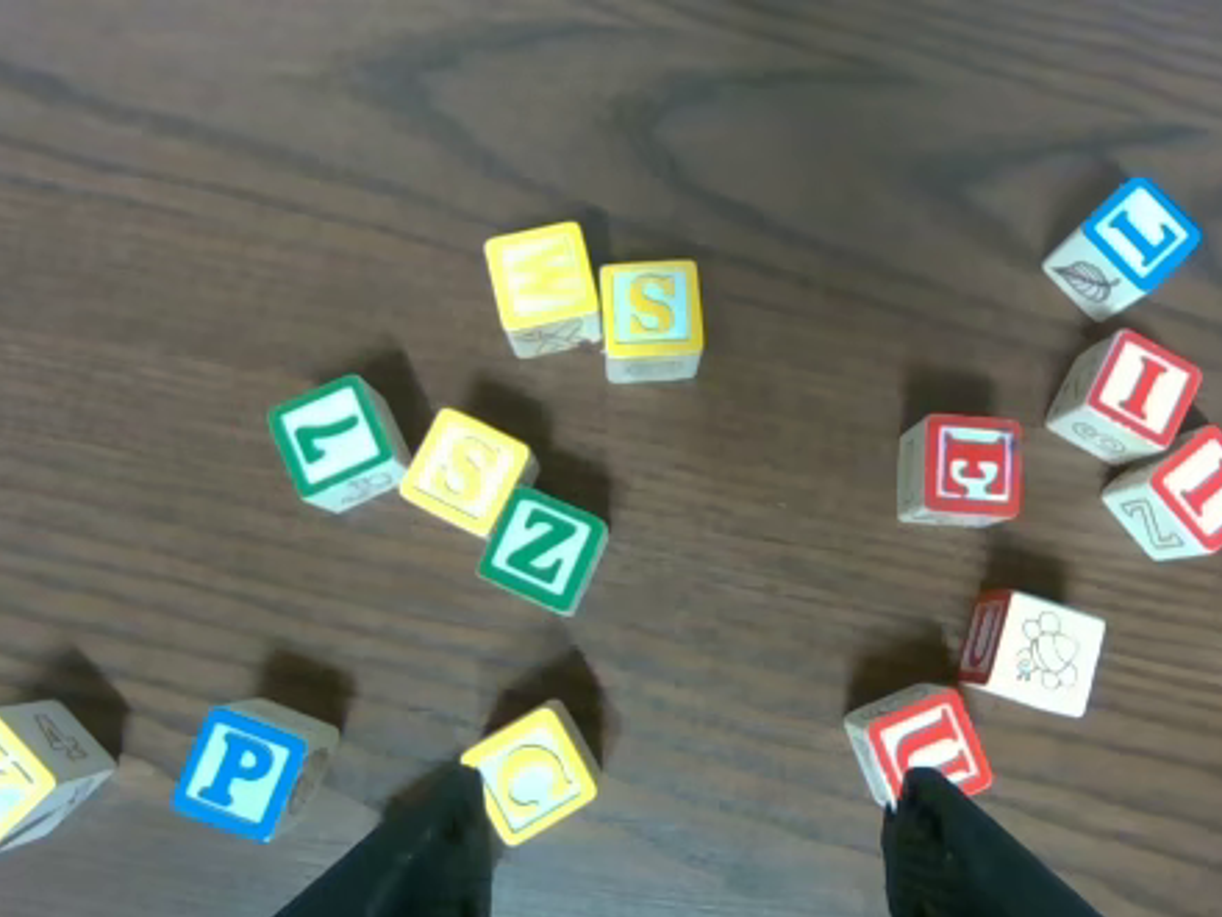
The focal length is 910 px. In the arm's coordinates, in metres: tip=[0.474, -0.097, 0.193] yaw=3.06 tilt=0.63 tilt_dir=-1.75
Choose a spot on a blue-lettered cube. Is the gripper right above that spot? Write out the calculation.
Blue-lettered cube: pixel (1109, 265)
Spot straight below the gripper: (633, 711)
Offset right in the image ≈ 0.149 m
Offset up in the image ≈ 0.142 m
Image right, in the arm's axes = (cos(yaw), sin(yaw)) = (cos(3.06), sin(3.06)) = (-0.997, 0.082)
Image up, in the arm's axes = (-sin(yaw), cos(yaw)) = (-0.082, -0.997)
Move = offset right * image right + offset up * image up = 0.149 * (-0.997, 0.082) + 0.142 * (-0.082, -0.997) = (-0.160, -0.129) m
New position = tip + move = (0.474, -0.097) + (-0.160, -0.129) = (0.314, -0.226) m
Length of the move = sqrt((-0.160)^2 + (-0.129)^2) = 0.206 m
Lined up (within 0.02 m)? 0.206 >= 0.02, so no
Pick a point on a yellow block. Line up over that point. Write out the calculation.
Yellow block: pixel (529, 759)
Spot straight below the gripper: (633, 711)
Offset right in the image ≈ -0.030 m
Offset up in the image ≈ -0.012 m
Image right, in the arm's axes = (cos(yaw), sin(yaw)) = (cos(3.06), sin(3.06)) = (-0.997, 0.082)
Image up, in the arm's axes = (-sin(yaw), cos(yaw)) = (-0.082, -0.997)
Move = offset right * image right + offset up * image up = -0.030 * (-0.997, 0.082) + (-0.012) * (-0.082, -0.997) = (0.031, 0.010) m
New position = tip + move = (0.474, -0.097) + (0.031, 0.010) = (0.505, -0.087) m
Length of the move = sqrt(0.031^2 + 0.010^2) = 0.033 m
Lined up before the move (within 0.02 m)? 0.033 >= 0.02, so no
